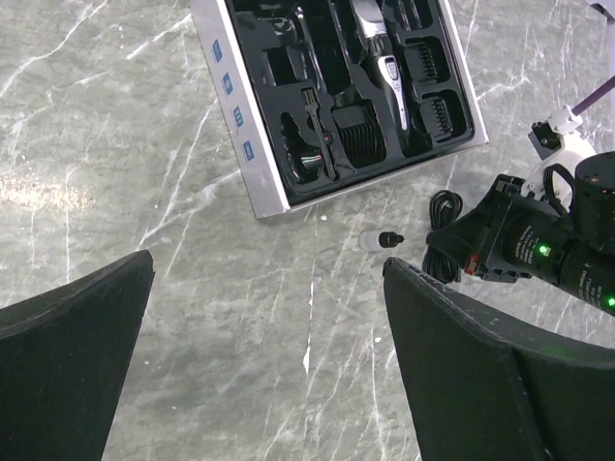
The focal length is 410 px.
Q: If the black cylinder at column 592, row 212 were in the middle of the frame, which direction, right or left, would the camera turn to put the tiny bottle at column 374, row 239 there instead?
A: Left
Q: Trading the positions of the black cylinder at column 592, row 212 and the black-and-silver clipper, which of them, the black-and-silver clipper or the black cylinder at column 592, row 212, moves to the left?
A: The black cylinder
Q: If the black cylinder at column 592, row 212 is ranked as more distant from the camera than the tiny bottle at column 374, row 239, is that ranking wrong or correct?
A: Wrong
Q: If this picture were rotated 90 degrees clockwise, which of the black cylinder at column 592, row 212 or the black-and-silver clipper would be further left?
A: The black cylinder
